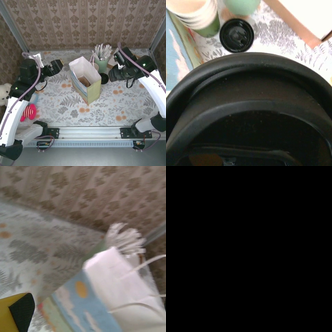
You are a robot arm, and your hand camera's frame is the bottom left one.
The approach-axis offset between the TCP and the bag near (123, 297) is 0.183 meters.
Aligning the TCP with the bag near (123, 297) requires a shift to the right.
